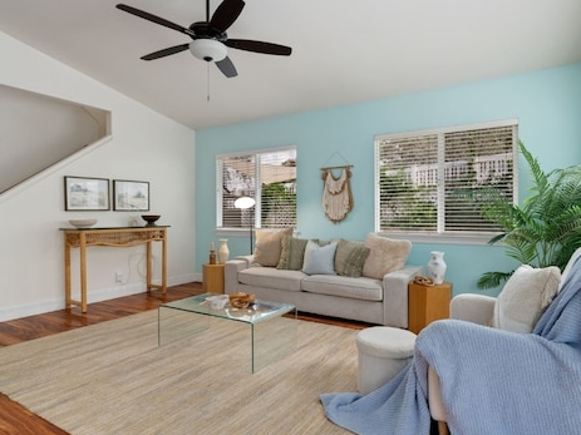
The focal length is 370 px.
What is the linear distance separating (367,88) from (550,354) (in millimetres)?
3508

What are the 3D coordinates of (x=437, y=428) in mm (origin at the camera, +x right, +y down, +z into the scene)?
(807, 1155, 1967)

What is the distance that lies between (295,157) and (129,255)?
2732 mm

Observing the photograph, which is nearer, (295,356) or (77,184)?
(295,356)

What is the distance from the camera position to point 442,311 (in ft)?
11.3

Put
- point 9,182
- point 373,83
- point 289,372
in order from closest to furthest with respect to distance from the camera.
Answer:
1. point 289,372
2. point 373,83
3. point 9,182

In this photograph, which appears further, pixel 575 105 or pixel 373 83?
pixel 373 83

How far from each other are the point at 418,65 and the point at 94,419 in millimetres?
3984

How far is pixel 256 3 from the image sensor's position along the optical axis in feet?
10.4

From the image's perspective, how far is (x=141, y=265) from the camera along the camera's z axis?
5.48 meters

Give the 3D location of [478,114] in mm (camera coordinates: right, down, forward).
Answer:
(2035, -1110, 3859)

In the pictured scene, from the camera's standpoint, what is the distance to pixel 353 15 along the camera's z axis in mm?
3148

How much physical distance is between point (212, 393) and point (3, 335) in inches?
101

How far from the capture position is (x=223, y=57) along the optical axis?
2.97 m

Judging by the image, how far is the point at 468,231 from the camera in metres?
3.94

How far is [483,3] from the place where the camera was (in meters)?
2.81

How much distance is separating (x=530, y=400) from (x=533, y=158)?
101 inches

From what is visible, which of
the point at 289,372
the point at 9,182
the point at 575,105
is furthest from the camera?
the point at 9,182

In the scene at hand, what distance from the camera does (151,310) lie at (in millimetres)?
4462

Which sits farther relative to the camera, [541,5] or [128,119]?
[128,119]

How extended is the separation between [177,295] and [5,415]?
3019 millimetres

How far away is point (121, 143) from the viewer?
522cm

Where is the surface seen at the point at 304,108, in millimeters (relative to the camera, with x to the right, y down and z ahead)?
(197, -1481, 4978)
